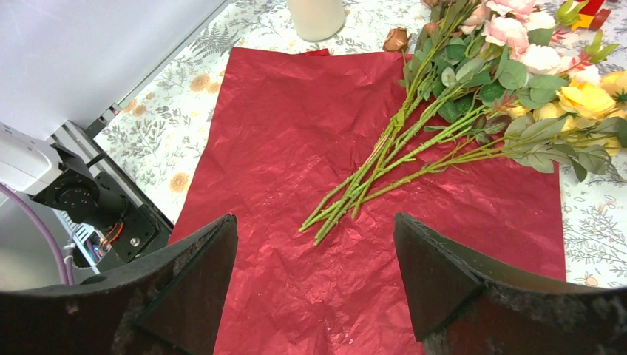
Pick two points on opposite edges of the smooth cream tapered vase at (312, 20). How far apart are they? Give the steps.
Actual size ≈ 9.6 cm
Edge pixels: (292, 20), (344, 20)
Size in pixels = 344 - 292 = 52 px
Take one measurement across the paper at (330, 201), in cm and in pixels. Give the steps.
Actual size ≈ 52.9 cm
Edge pixels: (186, 201), (559, 201)
Size in pixels = 559 - 186 = 373 px
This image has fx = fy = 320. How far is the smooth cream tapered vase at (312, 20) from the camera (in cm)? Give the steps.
Distance from the camera = focal length * actual size / size in pixels = 320 * 9.6 / 52 = 59.1 cm
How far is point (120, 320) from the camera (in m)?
0.062
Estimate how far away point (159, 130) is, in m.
0.619
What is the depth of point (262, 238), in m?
0.468
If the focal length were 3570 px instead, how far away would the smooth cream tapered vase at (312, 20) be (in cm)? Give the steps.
Distance from the camera = focal length * actual size / size in pixels = 3570 * 9.6 / 52 = 659.1 cm
